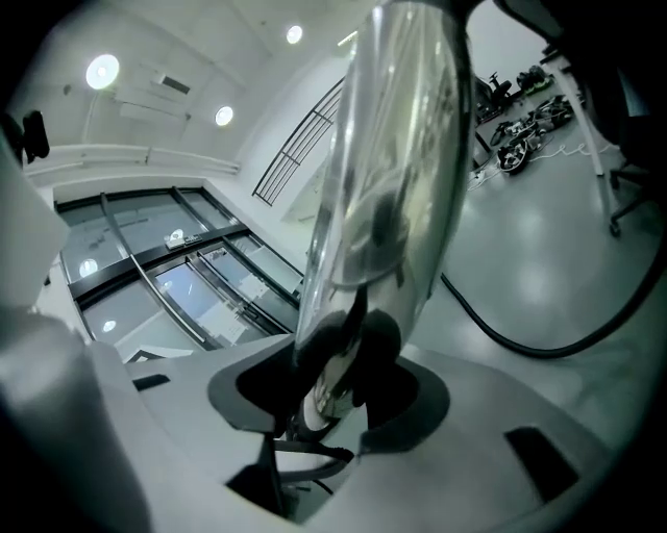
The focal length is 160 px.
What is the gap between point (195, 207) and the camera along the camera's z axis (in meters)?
2.953

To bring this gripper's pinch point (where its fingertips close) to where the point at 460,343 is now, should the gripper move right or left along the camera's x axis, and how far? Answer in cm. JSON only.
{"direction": "right", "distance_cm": 74.2}

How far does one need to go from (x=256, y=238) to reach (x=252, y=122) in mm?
3809

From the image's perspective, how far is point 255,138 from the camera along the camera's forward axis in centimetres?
402.6

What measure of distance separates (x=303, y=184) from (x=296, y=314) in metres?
3.527

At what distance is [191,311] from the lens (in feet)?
5.124

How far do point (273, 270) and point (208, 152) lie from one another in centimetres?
405.1

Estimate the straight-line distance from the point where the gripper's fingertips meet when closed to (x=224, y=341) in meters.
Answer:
2.199

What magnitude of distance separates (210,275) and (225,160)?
4.189m

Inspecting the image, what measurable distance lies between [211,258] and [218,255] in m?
0.178

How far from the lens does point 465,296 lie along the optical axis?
0.835 m

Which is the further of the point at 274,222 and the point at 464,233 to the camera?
the point at 274,222

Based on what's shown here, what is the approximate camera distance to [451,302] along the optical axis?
0.904 metres

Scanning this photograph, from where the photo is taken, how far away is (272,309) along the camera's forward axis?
252.0cm

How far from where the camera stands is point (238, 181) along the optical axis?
456.2cm

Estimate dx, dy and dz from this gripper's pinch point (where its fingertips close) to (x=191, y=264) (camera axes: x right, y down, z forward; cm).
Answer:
(-210.6, 1.6, 186.7)

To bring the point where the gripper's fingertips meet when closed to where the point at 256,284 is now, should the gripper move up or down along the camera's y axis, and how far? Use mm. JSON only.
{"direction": "down", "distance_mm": 385}

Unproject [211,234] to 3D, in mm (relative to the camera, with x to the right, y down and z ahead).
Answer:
(-2228, -489, 2567)

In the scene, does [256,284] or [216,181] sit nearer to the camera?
[256,284]

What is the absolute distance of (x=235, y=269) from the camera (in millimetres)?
2571

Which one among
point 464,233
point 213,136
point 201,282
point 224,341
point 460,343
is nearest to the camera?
point 460,343

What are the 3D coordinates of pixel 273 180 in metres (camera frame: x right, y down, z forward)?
(-1.703, -2.484, 4.441)

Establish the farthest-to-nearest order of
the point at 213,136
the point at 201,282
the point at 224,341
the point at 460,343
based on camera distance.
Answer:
the point at 213,136
the point at 201,282
the point at 224,341
the point at 460,343

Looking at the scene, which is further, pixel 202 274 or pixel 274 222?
pixel 274 222

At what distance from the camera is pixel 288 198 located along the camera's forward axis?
447.5 centimetres

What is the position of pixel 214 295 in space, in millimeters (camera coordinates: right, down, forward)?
(-1657, 504, 1966)

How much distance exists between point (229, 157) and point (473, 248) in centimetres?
623.4
